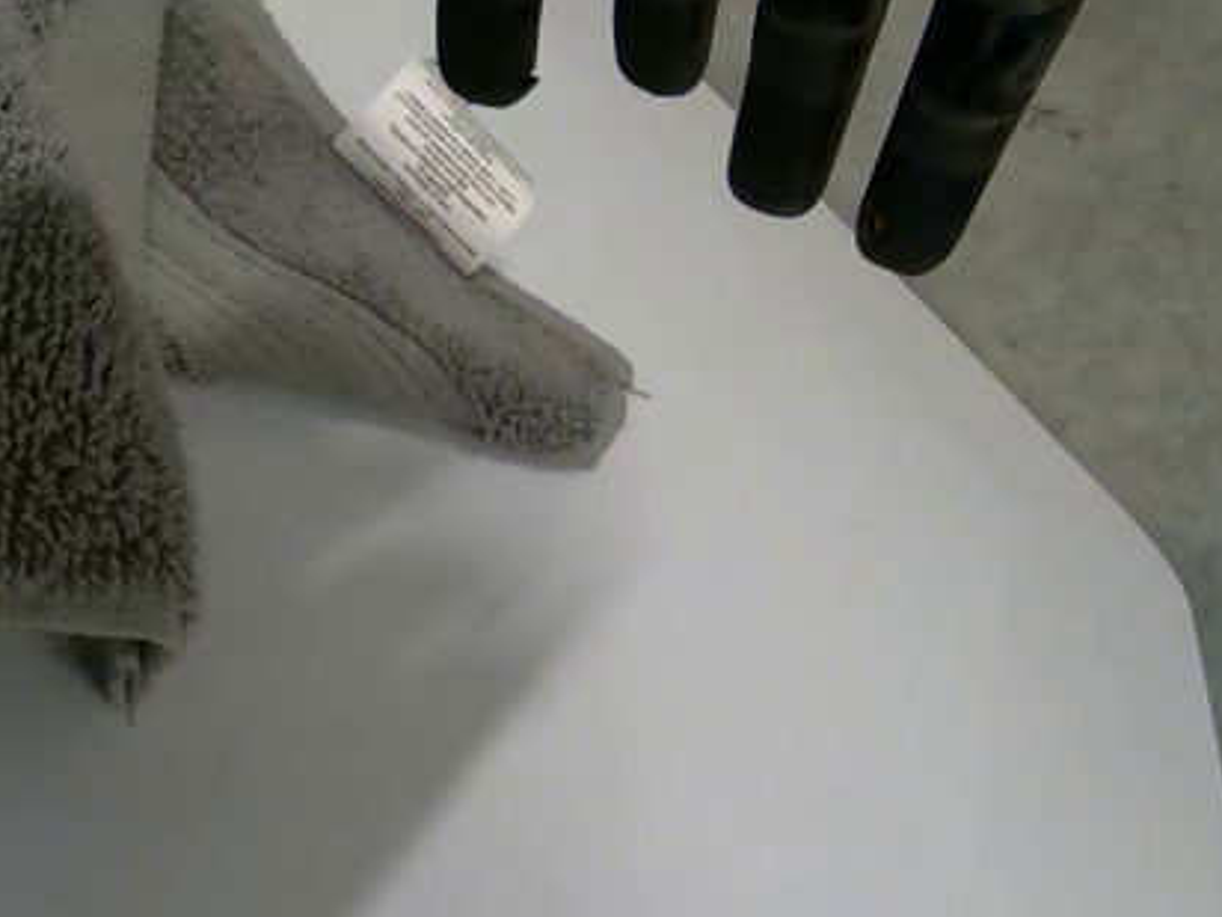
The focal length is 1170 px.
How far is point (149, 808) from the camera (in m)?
0.16
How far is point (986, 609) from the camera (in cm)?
40.8
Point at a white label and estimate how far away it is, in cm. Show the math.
Pixel: (443, 164)
Edge pixels: (374, 97), (505, 242)
Size in the image = sqrt((505 - 374)^2 + (242 - 97)^2) = 195 px
Actual size: about 4.7 cm
Distance from the camera = focal length * actual size / size in the image = 1170 * 4.7 / 195 = 28.2 cm
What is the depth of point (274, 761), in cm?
18.0
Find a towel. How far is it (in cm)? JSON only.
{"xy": [244, 218], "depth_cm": 25.2}
